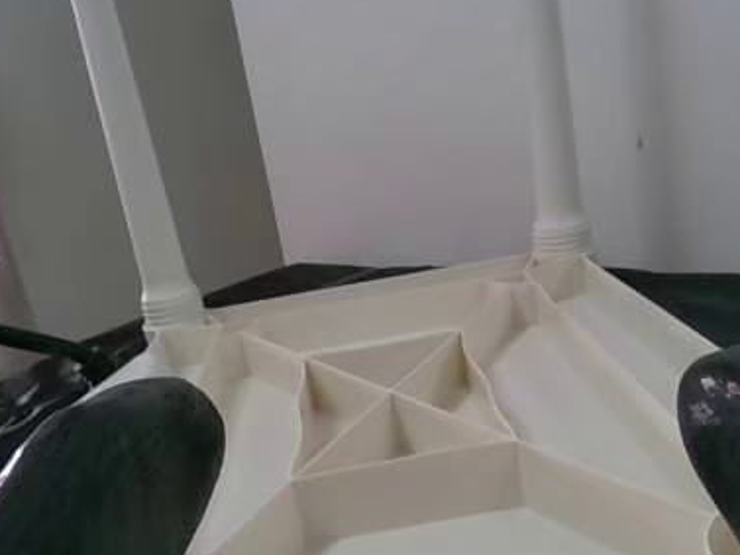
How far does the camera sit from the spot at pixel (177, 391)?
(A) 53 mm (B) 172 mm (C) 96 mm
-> C
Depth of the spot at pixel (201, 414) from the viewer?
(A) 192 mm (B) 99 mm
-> B
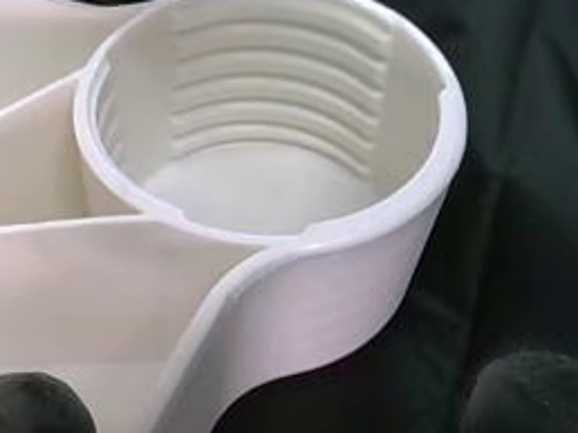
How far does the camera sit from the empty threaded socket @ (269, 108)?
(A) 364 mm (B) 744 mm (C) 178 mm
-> C
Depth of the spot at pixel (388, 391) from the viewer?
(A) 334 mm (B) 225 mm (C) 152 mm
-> C
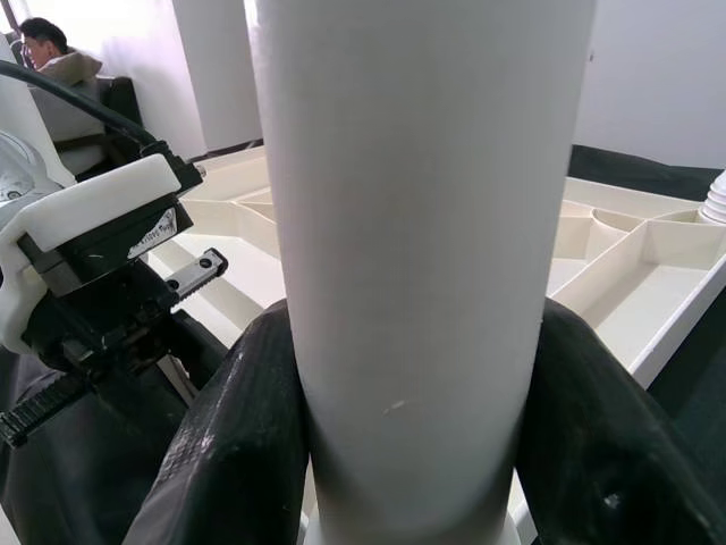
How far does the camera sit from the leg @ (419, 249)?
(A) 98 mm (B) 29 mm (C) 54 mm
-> C
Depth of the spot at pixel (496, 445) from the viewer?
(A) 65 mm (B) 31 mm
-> A
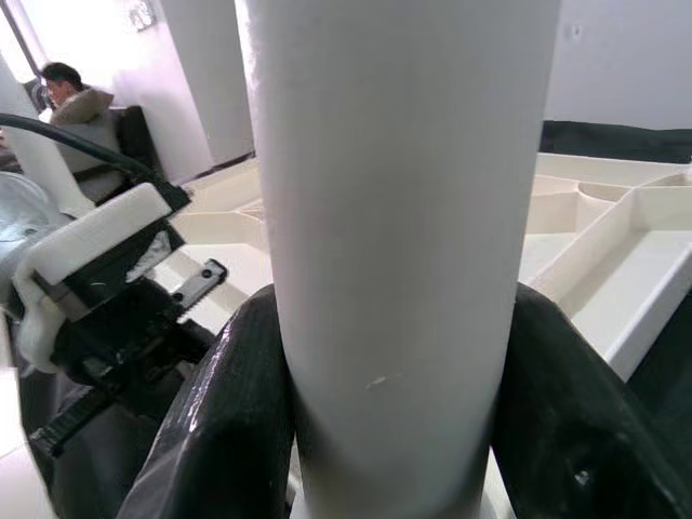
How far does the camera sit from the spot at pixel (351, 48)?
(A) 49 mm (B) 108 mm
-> A
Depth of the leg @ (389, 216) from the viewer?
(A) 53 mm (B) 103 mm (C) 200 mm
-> A
